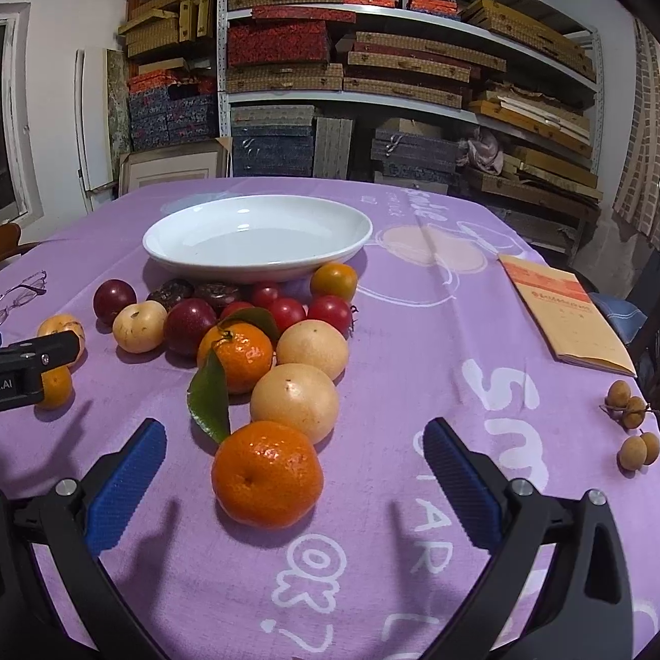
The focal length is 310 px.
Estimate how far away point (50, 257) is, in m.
0.397
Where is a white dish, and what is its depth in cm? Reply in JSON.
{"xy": [252, 239], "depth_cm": 36.9}
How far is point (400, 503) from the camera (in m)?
0.136
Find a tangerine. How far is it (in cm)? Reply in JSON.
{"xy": [266, 470], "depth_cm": 11.1}
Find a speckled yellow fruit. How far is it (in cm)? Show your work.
Pixel: (297, 397)
Edge pixels: (256, 383), (338, 413)
Size in pixels = √((338 - 256)² + (413 - 383)²) = 87 px
Actual size ≈ 4.4 cm
Distance = focal length × actual size / size in pixels = 310 × 4.4 / 87 = 15.7 cm
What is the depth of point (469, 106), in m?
0.969
